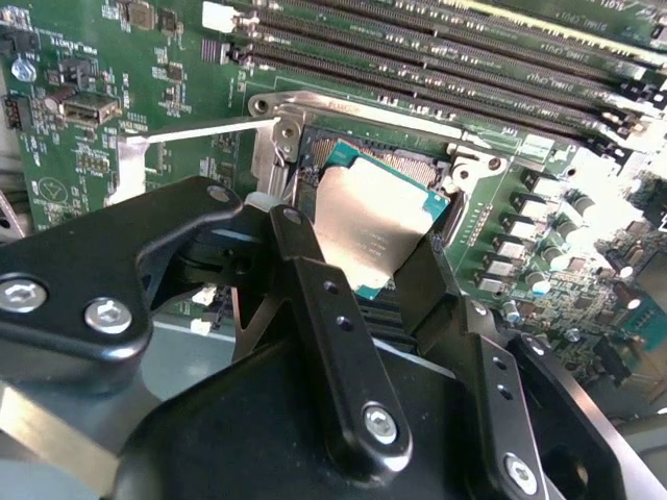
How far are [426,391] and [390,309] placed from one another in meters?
0.124

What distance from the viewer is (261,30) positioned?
0.136 m

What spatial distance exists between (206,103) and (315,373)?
0.122 m

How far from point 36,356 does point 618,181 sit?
0.197 meters

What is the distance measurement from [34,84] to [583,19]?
19.7 centimetres

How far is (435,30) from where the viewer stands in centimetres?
13.4

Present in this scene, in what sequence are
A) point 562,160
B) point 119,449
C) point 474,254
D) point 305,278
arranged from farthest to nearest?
1. point 474,254
2. point 562,160
3. point 305,278
4. point 119,449

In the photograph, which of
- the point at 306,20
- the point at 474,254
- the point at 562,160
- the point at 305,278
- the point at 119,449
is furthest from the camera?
the point at 474,254

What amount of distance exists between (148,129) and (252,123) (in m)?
0.048

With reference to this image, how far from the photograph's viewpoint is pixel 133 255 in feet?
0.252

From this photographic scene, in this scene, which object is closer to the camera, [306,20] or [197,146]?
[306,20]

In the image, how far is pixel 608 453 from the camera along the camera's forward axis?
0.085 m

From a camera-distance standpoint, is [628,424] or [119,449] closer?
[119,449]

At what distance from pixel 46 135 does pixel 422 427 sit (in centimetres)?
17.8

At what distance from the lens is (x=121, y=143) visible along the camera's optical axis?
0.352 feet

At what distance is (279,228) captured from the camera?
10.6 centimetres

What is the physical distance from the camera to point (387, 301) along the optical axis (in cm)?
20.4

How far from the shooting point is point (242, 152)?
0.544 feet

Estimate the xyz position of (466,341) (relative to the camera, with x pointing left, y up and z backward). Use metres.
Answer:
(-0.034, -0.024, -0.104)

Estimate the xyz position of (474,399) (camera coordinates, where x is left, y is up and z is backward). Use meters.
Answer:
(-0.029, -0.031, -0.082)

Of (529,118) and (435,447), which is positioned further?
(529,118)

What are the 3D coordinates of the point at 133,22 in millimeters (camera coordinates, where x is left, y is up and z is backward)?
(68, 77, -140)

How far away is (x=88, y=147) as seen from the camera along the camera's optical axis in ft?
0.549
